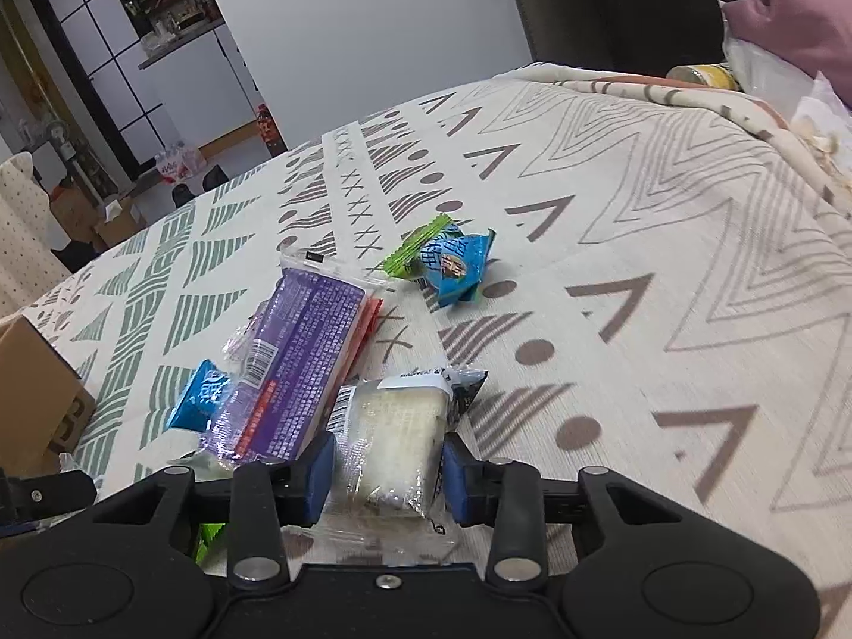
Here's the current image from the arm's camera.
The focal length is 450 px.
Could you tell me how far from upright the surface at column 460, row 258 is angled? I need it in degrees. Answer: 61°
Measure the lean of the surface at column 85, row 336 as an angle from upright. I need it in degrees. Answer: 90°
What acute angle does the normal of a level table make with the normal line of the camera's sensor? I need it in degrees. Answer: 47°
